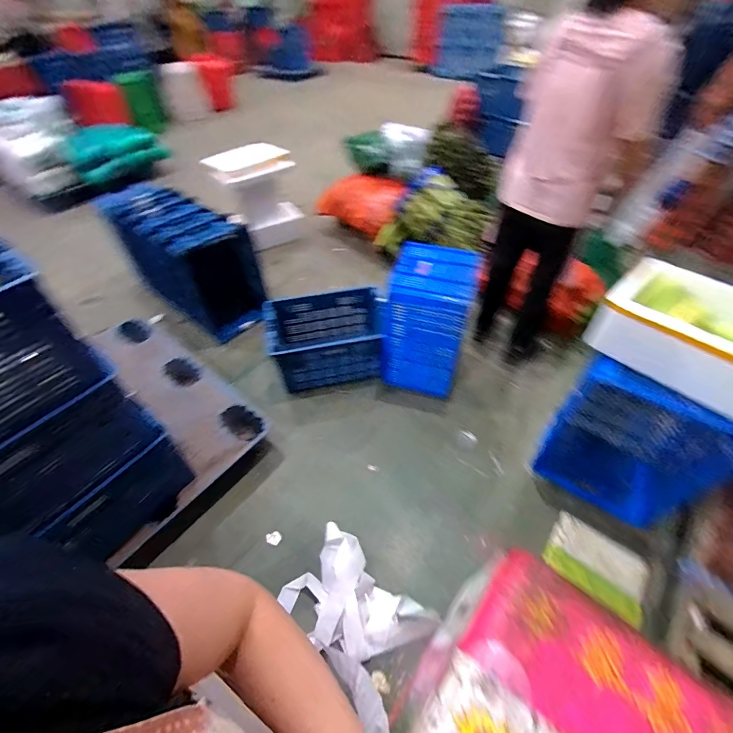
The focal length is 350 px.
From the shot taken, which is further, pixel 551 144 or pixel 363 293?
pixel 363 293

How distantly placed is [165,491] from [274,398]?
1.957 feet

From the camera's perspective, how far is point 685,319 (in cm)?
102.2

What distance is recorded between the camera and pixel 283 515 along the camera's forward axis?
1.419m

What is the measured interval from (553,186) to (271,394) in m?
1.473

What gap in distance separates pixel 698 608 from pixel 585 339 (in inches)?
30.68

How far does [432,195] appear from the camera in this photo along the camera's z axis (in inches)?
81.06

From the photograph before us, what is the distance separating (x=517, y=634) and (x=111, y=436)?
3.604 ft

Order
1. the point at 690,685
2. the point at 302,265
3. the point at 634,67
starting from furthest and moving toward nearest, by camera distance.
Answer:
the point at 302,265
the point at 634,67
the point at 690,685

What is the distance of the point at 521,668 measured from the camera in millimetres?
427

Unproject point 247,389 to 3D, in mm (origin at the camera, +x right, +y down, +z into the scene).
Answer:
(-623, 121, 1837)

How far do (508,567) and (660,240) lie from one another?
7.186ft

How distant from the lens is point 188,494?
1348 mm

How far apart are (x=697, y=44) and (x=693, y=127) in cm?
30.5

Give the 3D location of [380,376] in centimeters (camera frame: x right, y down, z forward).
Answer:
(7.0, 5.1, 171.9)

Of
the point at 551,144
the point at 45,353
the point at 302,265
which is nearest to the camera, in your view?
the point at 45,353

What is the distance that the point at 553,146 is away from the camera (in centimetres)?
122.2

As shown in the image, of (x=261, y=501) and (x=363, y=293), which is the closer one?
(x=261, y=501)

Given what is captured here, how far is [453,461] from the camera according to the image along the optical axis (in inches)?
60.79

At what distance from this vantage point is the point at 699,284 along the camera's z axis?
987mm

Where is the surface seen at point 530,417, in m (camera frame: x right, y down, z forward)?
(0.803, 0.251, 1.722)

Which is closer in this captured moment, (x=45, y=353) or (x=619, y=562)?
(x=45, y=353)

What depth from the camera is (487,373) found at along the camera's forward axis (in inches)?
74.76
